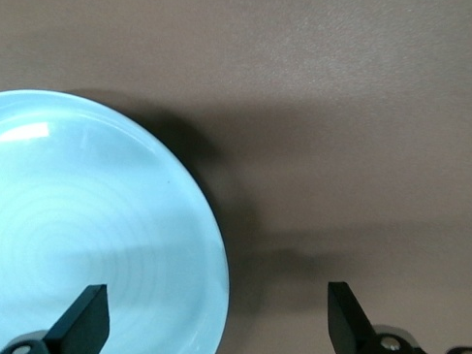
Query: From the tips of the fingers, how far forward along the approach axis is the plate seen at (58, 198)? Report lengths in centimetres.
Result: 4.2 cm
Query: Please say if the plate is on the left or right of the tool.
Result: Left
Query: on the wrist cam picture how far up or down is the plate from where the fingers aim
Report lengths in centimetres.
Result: 3.1 cm up
